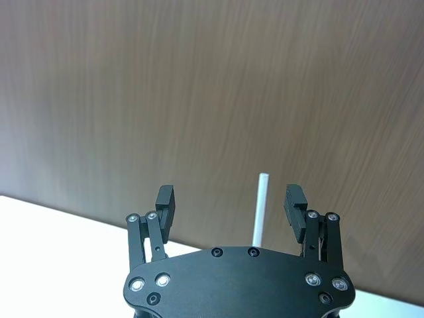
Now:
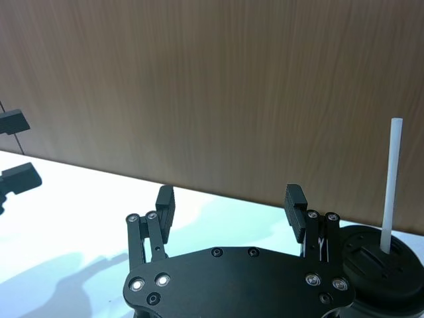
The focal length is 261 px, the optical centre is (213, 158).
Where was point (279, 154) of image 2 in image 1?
[180, 190]
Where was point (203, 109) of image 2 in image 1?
[105, 135]
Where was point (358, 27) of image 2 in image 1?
[255, 84]
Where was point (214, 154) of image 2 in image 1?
[115, 183]
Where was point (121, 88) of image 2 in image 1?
[15, 97]
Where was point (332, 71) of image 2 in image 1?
[231, 119]
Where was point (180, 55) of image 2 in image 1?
[85, 76]
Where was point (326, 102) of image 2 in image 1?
[225, 147]
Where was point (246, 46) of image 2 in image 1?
[154, 80]
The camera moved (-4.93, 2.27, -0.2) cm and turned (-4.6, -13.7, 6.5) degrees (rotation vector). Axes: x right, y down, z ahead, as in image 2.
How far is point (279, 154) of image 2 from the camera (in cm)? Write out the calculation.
Same point in image 1: (180, 190)
Lens distortion: small
With the camera's turn undone = (180, 190) rotated by (4.6, 13.7, -6.5) degrees = (245, 169)
Shift in x = 245 - 279 = -34 px
Pixels from centre = 245 - 213 = 32 px
Depth = (focal length * move right - pixels from centre * move ahead) / shift = (261 * (-4.93) - 32 * (-0.2)) / (-34) = (-1286.73 - (-6.4)) / (-34) = -1280.33 / (-34) = 37.7 cm
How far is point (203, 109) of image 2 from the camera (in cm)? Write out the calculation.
Same point in image 1: (105, 135)
Lens distortion: small
With the camera's turn undone = (105, 135) rotated by (4.6, 13.7, -6.5) degrees = (169, 124)
Shift in x = 169 - 203 = -34 px
Pixels from centre = 169 - 213 = -44 px
Depth = (focal length * move right - pixels from centre * move ahead) / shift = (261 * (-4.93) - (-44) * (-0.2)) / (-34) = (-1286.73 - 8.8) / (-34) = -1295.53 / (-34) = 38.1 cm
